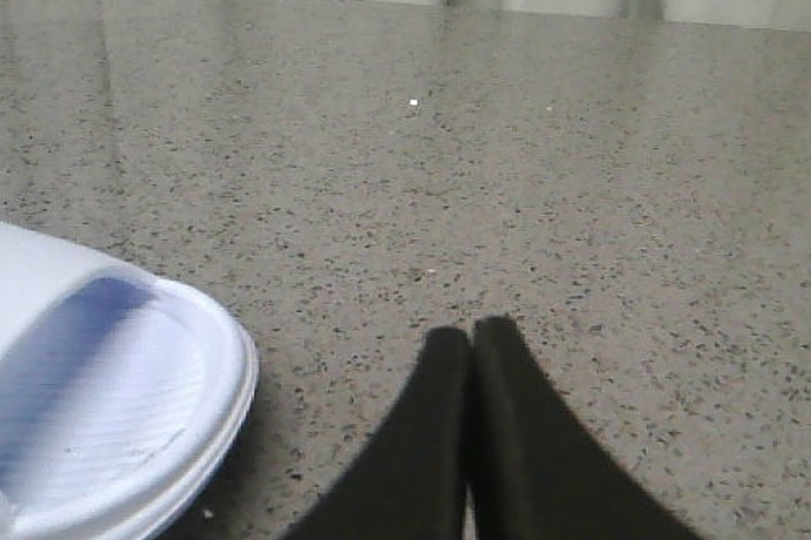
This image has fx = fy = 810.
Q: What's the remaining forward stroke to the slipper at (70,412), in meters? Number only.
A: 0.06
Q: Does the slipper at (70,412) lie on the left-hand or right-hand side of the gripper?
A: left
